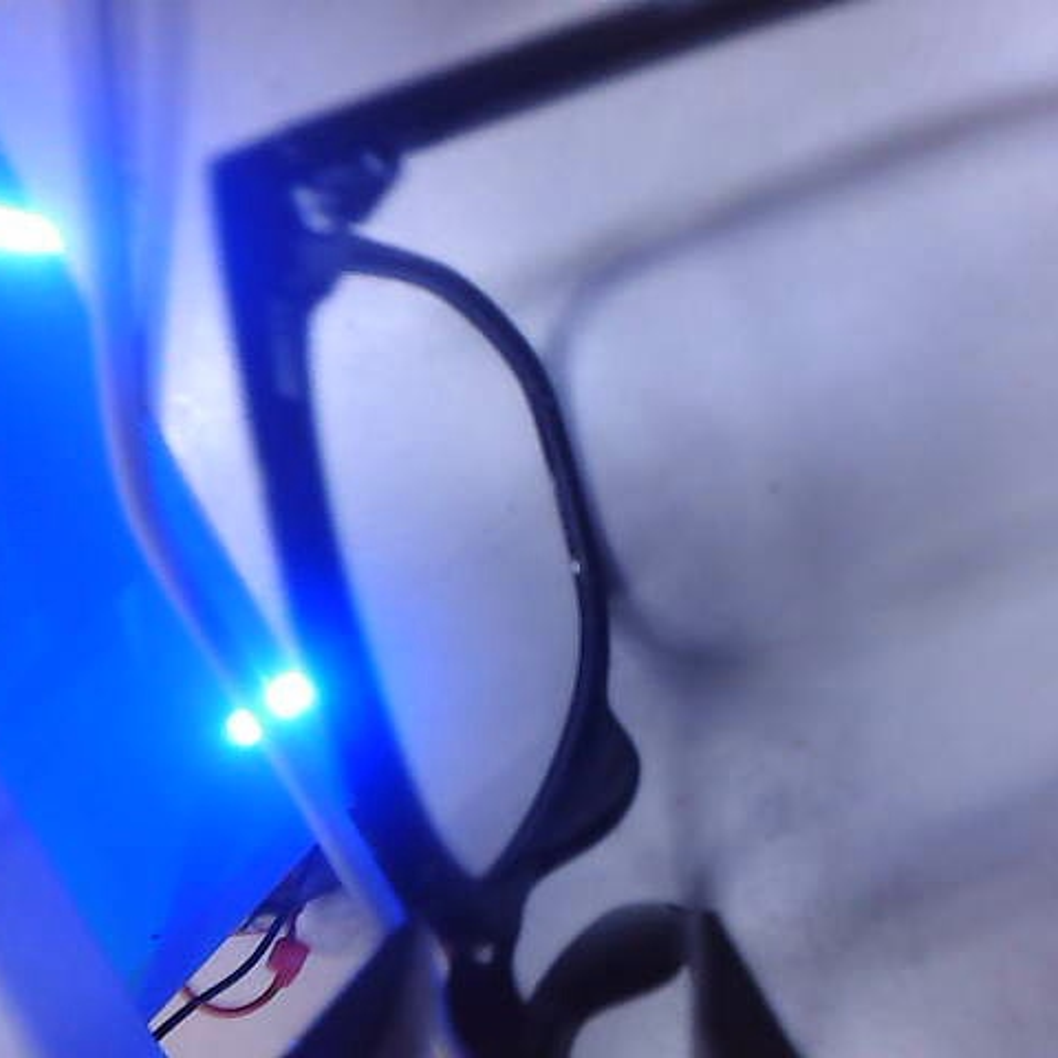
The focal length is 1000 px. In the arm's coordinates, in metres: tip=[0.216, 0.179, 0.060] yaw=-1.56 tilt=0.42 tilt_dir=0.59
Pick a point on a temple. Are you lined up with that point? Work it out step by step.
Temple: pixel (578, 54)
Spot straight below the gripper: (655, 757)
Error right in the image: about -0.010 m
Error up in the image: about 0.085 m
Image right, in the arm's axes = (cos(yaw), sin(yaw)) = (cos(-1.56), sin(-1.56)) = (0.011, -1.000)
Image up, in the arm's axes = (-sin(yaw), cos(yaw)) = (1.000, 0.011)
Move = error right * image right + error up * image up = -0.010 * (0.011, -1.000) + 0.085 * (1.000, 0.011) = (0.085, 0.011) m
New position = tip + move = (0.216, 0.179) + (0.085, 0.011) = (0.301, 0.190) m
Length of the move = sqrt(0.085^2 + 0.011^2) = 0.086 m
Lined up (within 0.02 m)? 0.086 >= 0.02, so no
